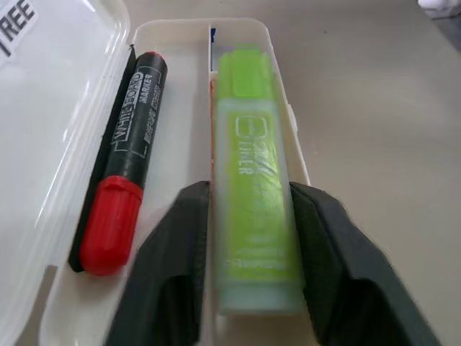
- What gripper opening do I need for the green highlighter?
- about 2.5 centimeters
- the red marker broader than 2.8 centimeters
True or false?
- false
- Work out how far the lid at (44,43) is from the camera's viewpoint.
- about 11.9 centimeters
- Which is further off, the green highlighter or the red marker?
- the red marker
